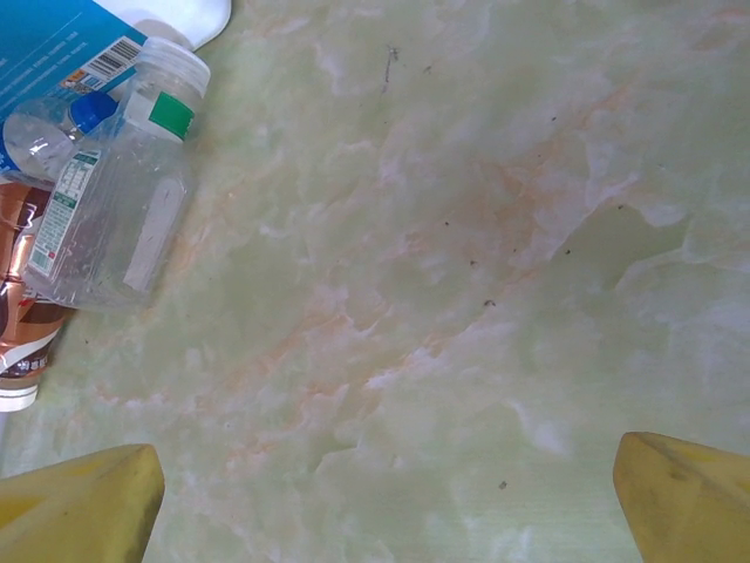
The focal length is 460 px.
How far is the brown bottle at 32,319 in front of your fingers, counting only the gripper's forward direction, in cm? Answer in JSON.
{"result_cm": 19.5}
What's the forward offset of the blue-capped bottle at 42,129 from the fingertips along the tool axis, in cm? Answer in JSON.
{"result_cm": 26.8}
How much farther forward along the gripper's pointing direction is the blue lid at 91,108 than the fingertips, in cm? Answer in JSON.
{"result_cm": 26.2}
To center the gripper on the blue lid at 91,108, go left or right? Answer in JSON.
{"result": "left"}
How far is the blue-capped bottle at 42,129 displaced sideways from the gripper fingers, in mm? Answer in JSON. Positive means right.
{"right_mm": -241}
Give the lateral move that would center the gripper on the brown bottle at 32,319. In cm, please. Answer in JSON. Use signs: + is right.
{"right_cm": -23.4}
